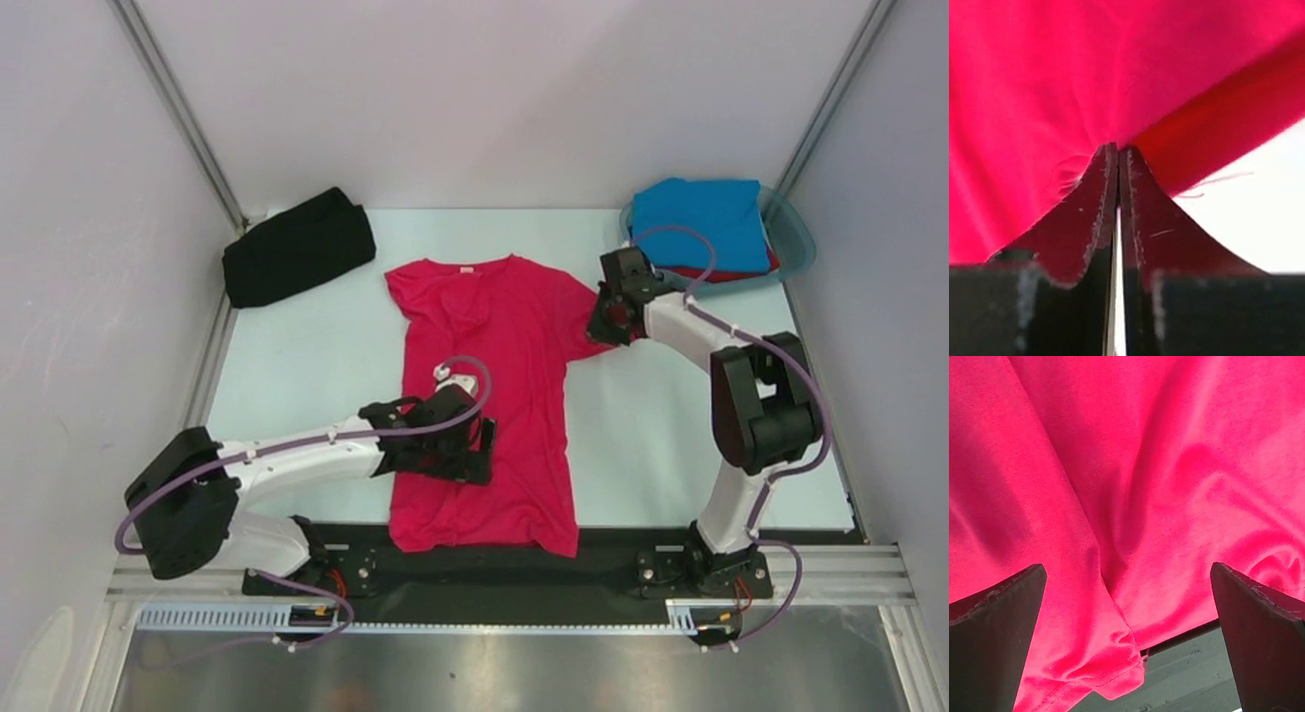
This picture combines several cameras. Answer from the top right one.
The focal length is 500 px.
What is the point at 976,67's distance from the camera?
0.616 ft

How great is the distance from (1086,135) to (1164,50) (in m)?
0.045

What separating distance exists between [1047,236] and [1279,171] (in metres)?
0.131

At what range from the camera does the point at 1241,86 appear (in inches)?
6.62

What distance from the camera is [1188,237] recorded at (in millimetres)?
81

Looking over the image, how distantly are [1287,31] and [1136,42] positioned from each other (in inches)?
1.98

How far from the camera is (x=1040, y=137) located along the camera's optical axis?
196 mm

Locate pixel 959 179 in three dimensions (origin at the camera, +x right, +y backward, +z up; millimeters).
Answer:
(-73, -210, 0)

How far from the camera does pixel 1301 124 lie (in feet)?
0.600

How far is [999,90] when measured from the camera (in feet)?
0.624

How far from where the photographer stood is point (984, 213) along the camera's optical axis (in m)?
0.215

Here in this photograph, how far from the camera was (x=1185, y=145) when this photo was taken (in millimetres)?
180

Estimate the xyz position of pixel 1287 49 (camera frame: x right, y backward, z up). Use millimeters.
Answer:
(53, -160, 43)

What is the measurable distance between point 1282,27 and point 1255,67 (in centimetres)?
1.5

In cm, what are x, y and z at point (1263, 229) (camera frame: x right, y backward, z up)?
(5.5, -20.4, -2.0)

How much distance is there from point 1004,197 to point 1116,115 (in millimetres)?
67

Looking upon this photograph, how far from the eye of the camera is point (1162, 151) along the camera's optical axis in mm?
182

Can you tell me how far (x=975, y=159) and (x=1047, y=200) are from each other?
0.035 meters
